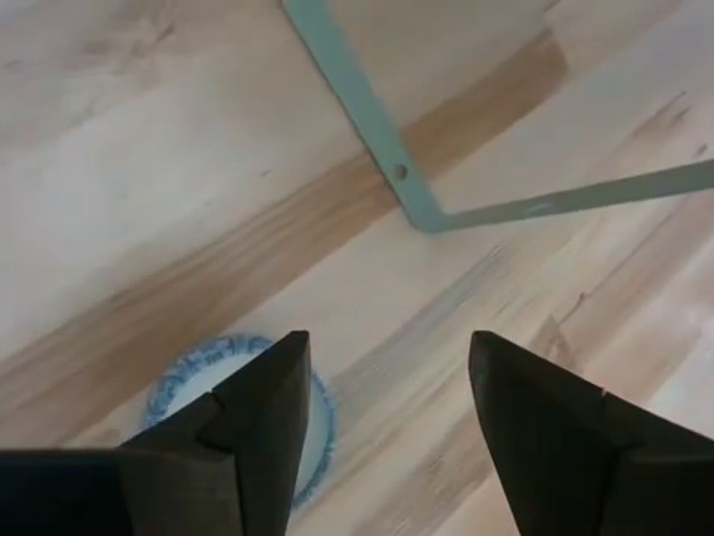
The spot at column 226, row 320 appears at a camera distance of 21.3 centimeters.
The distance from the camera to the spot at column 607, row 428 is 6.3 centimeters.
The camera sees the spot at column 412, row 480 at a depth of 24.9 centimeters.
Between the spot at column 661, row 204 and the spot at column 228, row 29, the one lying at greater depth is the spot at column 661, row 204.
